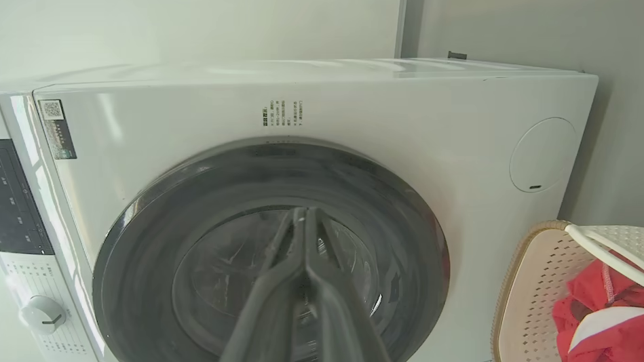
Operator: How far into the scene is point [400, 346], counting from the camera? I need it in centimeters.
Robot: The camera is 53.5 centimeters from point [400, 346].
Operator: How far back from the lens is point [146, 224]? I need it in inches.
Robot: 15.9 inches from the camera.
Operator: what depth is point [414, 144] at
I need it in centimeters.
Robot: Somewhere near 45.1 centimeters.
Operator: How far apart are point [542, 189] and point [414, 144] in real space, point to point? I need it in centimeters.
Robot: 23.0 centimeters
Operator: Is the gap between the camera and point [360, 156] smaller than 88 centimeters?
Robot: yes
